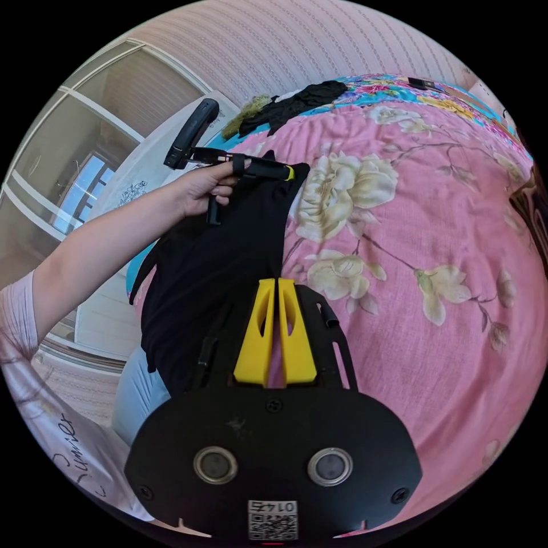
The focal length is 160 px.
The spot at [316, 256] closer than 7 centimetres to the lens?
Nope.
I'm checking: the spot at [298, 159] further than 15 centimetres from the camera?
Yep.
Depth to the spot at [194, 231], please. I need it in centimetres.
32.1
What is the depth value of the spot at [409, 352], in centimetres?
8.4
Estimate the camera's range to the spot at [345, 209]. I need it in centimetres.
16.6
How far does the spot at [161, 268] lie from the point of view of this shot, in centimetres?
33.9
